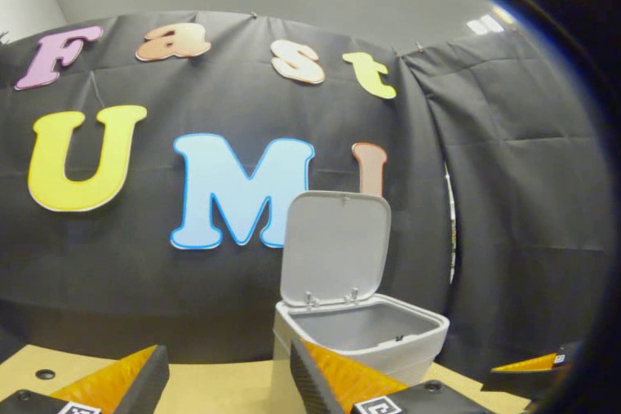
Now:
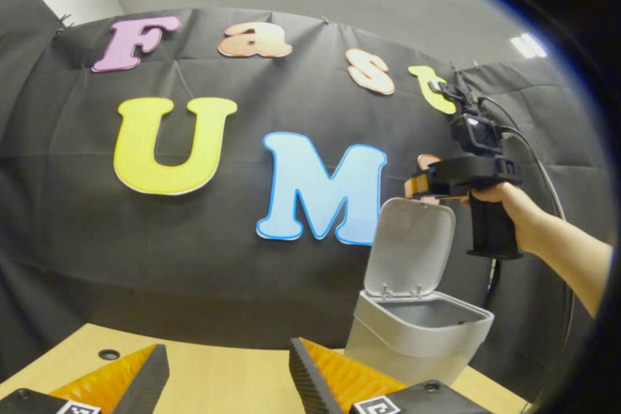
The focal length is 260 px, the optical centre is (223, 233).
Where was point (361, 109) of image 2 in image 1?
[285, 101]
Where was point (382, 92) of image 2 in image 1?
[310, 82]
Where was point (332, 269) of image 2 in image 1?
[261, 276]
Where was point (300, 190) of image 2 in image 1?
[216, 194]
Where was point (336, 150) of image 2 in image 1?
[256, 147]
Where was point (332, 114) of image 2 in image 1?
[252, 110]
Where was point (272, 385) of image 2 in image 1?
[208, 402]
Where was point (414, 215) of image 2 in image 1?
[336, 209]
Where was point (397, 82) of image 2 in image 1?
[328, 70]
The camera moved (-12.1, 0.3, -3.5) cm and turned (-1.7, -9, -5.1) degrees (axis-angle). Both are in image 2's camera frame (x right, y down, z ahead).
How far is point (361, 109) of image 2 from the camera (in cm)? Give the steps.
Same point in image 1: (285, 101)
Lens distortion: too large to triangulate
Depth by eye ≈ 74.3 cm
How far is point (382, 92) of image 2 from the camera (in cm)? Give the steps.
Same point in image 1: (310, 82)
Lens distortion: too large to triangulate
Depth by eye ≈ 74.4 cm
